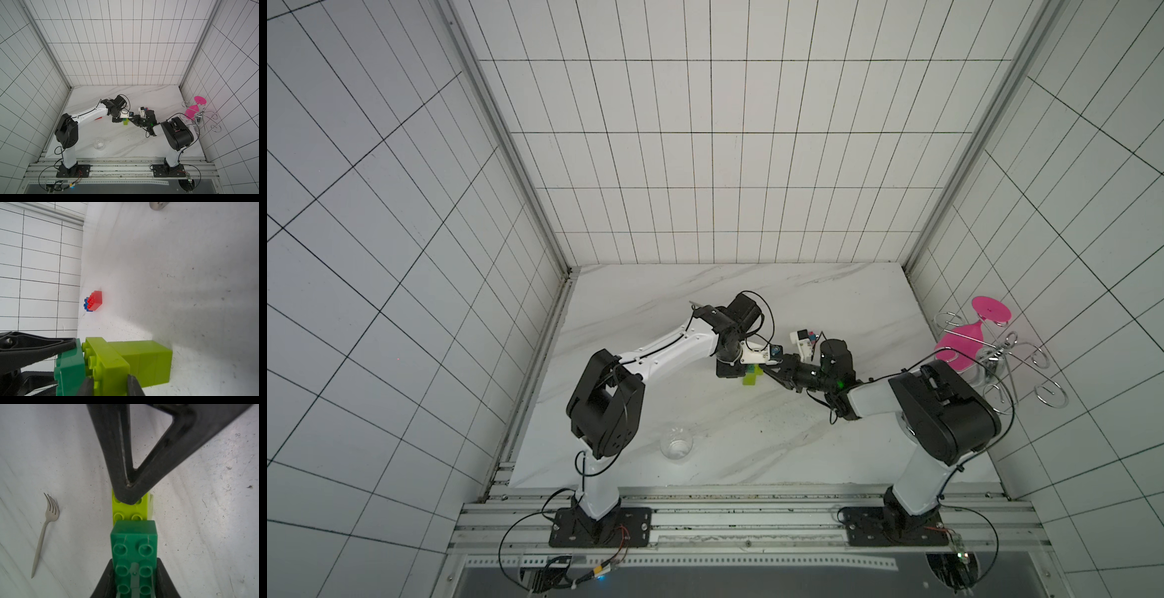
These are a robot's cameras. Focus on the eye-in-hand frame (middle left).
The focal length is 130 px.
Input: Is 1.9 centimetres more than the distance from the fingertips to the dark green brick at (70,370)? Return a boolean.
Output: false
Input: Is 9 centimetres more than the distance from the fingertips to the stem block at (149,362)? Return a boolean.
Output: true
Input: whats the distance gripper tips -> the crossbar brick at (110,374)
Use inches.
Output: 0.4 inches
